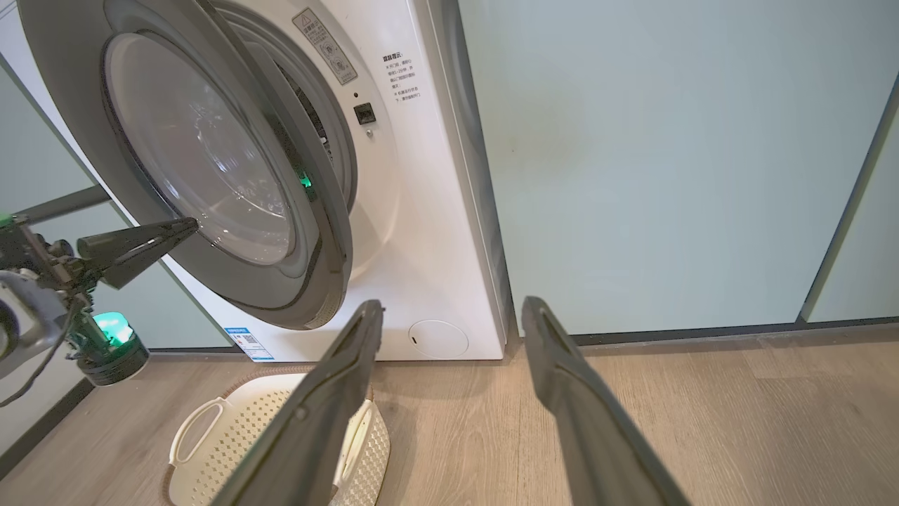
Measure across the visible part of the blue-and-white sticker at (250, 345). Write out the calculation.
True span ~ 10.7 cm
Edges: (233, 327), (264, 360)
Span in pixels = sqrt((264 - 233)**2 + (360 - 327)**2) = 45 px
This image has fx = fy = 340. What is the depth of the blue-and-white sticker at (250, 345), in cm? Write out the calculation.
Depth = focal length * true span / span in pixels = 340 * 10.7 / 45 = 80.8 cm
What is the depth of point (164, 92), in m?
0.446
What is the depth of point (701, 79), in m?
0.333
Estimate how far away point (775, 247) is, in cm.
42.8
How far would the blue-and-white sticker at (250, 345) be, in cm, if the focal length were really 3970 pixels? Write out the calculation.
Depth = focal length * true span / span in pixels = 3970 * 10.7 / 45 = 944.0 cm
